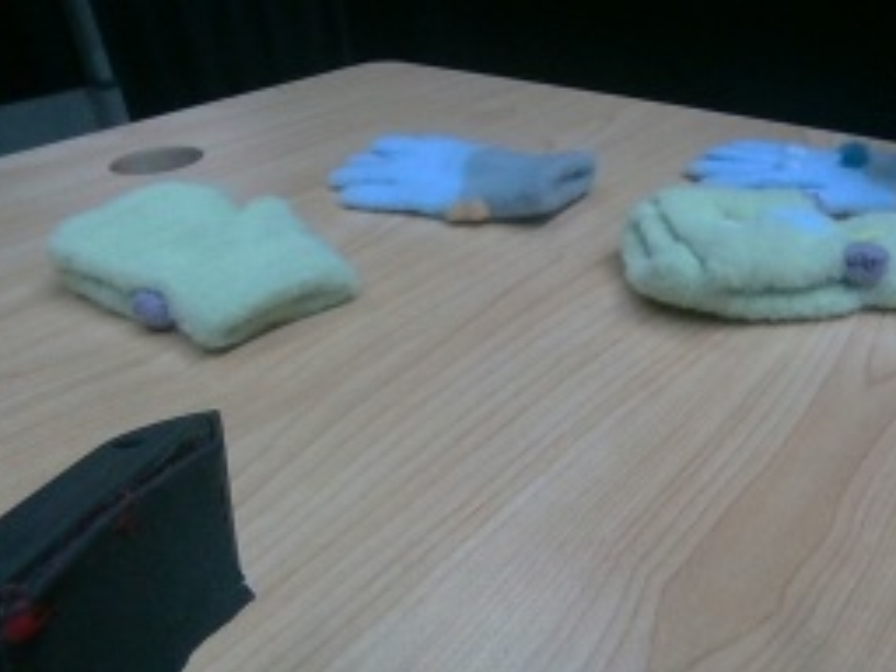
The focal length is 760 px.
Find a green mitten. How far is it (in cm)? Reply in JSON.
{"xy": [201, 264], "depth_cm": 26.6}
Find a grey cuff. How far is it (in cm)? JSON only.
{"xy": [463, 173], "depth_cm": 35.5}
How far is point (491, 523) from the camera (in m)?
0.184
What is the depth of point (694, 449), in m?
0.205
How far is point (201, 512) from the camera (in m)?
0.084
